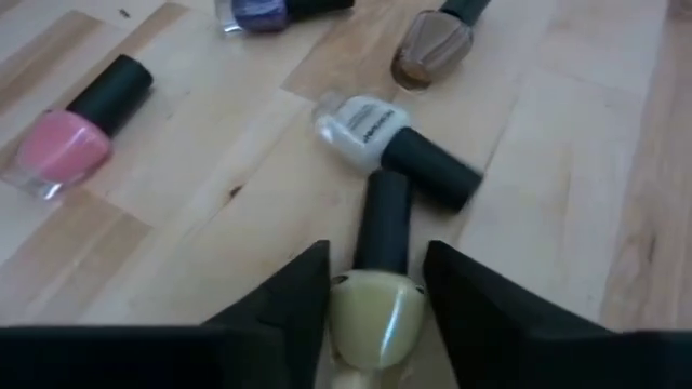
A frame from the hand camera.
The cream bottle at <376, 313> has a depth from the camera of 9 centimeters.
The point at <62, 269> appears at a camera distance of 11 centimeters.
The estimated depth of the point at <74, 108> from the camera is 13 centimeters.
